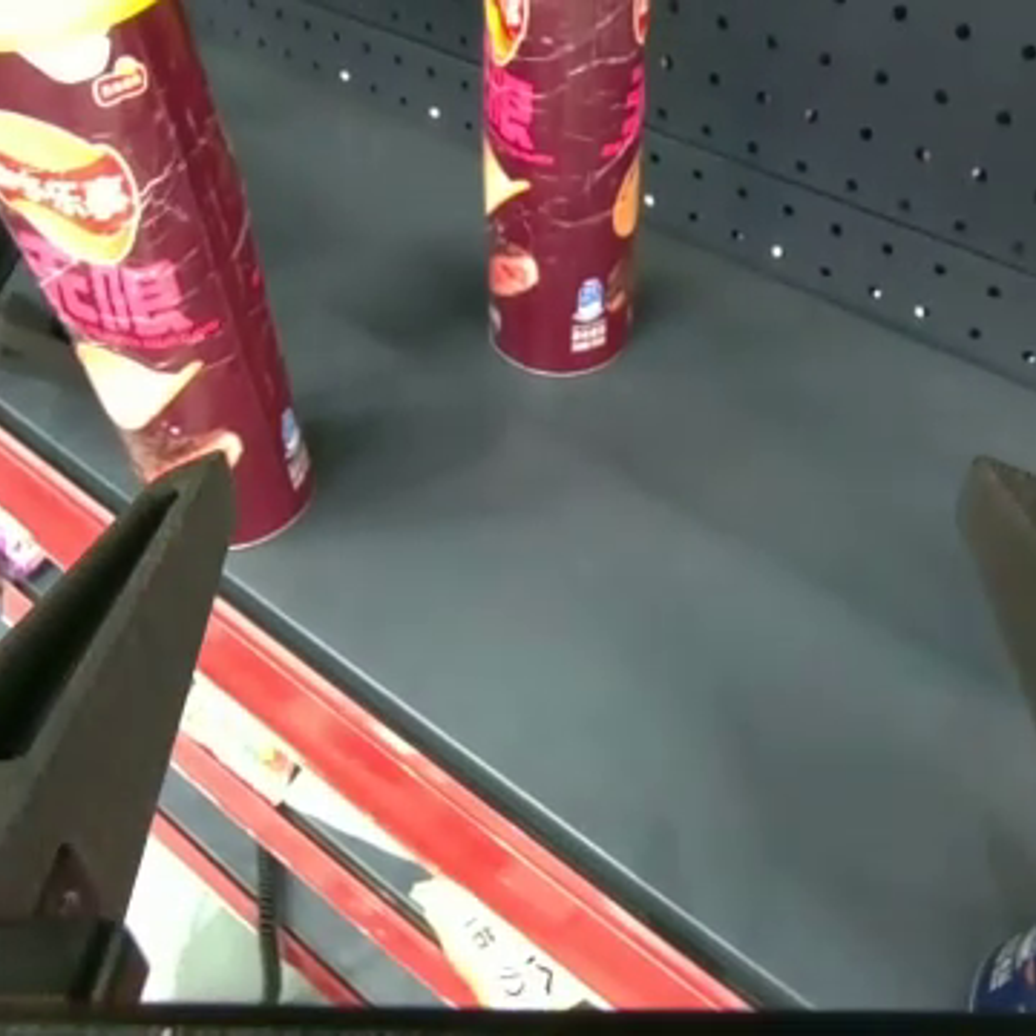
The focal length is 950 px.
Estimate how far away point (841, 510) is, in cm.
36.6
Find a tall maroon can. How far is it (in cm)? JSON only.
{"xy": [67, 76], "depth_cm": 21.6}
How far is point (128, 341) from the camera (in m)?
0.276
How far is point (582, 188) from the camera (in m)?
0.349
